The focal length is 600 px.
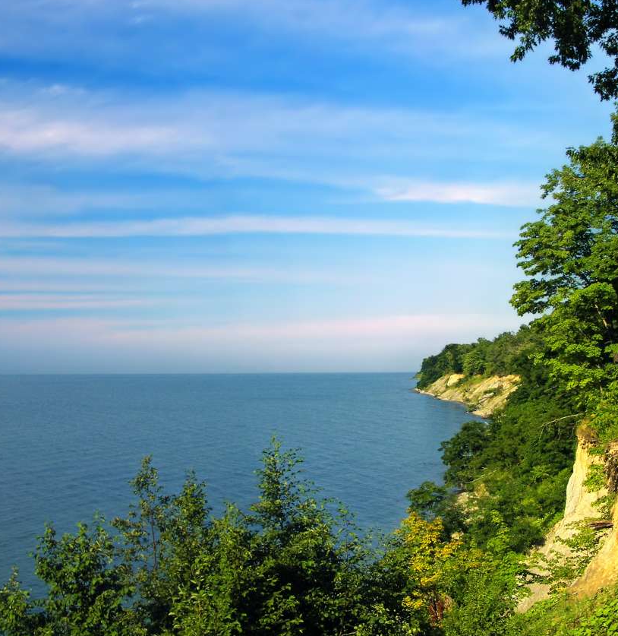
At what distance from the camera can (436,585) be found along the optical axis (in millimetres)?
26380

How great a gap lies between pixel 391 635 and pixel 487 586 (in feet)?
18.9

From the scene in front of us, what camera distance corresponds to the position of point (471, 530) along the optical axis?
4023cm

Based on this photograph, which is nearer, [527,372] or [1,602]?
[1,602]

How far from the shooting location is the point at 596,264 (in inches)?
967

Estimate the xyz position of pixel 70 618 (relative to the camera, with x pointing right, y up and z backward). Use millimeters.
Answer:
(-6325, -7963, -15821)

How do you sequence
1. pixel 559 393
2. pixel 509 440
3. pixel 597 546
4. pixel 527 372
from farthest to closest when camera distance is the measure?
pixel 527 372, pixel 509 440, pixel 559 393, pixel 597 546

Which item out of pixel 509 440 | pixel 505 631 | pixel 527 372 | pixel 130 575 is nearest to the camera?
pixel 505 631

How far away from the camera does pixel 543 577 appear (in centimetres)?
1926

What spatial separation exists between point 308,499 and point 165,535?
4.83m

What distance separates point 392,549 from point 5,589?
1228cm

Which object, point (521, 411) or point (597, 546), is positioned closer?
point (597, 546)

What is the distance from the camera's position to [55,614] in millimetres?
16187

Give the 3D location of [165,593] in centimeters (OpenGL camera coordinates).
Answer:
(-420, -810, -1747)

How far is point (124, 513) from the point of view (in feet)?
159

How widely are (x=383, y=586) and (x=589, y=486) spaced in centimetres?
978

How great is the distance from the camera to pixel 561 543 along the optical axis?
905 inches

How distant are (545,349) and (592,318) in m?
2.90

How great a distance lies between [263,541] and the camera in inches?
621

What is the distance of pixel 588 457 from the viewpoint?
81.2 ft

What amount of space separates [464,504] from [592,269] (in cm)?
2840

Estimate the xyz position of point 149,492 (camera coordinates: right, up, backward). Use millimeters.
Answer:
(-7602, -8382, -28678)

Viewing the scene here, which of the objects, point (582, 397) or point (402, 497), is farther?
point (402, 497)
